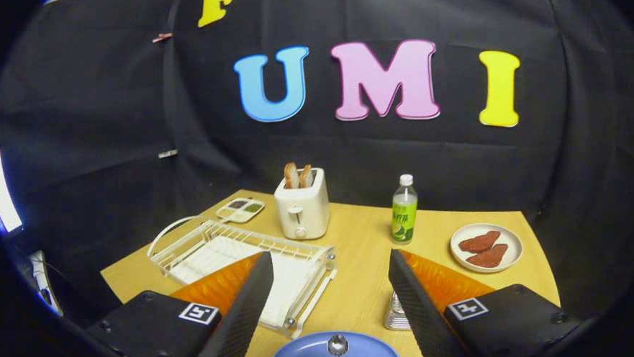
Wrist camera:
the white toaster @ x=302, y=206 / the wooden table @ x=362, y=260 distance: 21.7 centimetres
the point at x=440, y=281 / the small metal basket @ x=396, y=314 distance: 30.3 centimetres
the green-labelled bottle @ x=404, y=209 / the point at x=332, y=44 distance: 62.8 centimetres
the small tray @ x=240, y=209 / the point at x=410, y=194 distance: 57.8 centimetres
